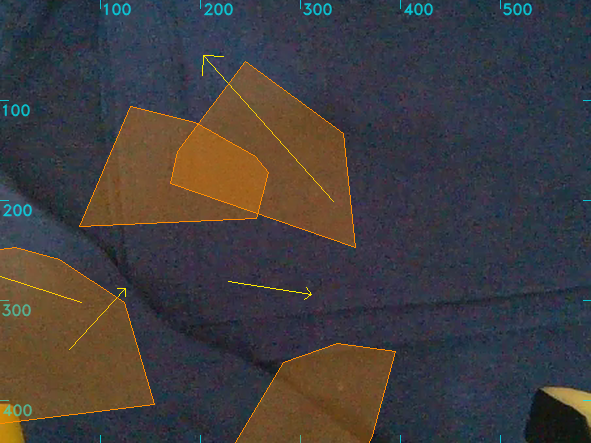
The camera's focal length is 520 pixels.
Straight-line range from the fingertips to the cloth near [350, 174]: 4 in.
